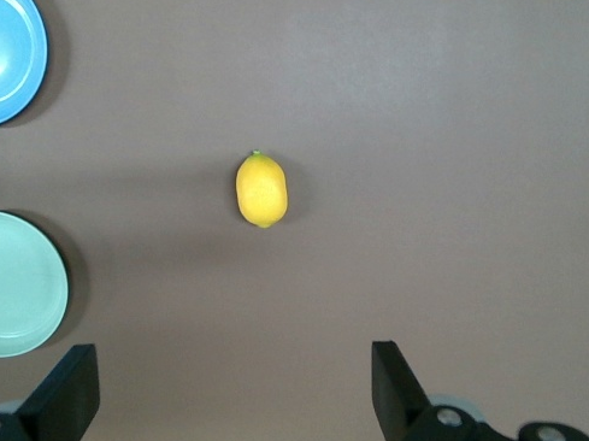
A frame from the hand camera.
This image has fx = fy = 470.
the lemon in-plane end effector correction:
Right by 0.9 cm and up by 0.1 cm.
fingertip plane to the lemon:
37.5 cm.
